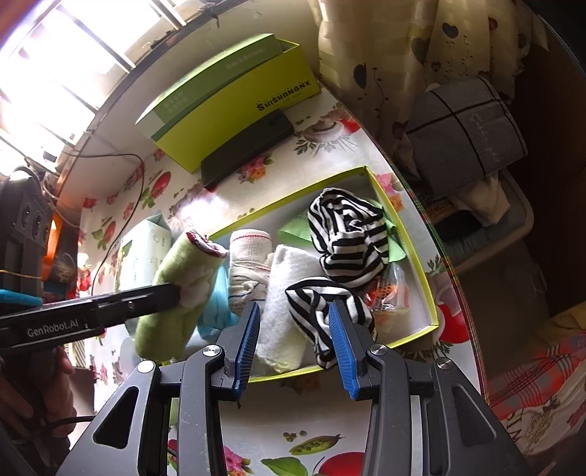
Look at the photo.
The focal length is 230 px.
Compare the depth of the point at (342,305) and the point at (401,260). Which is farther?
the point at (401,260)

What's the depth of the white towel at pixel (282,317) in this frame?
17 cm

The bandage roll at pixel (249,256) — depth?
19 cm

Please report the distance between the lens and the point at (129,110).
34 cm

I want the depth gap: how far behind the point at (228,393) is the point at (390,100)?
23 cm

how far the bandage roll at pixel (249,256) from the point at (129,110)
49 cm

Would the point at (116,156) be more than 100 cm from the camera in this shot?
no

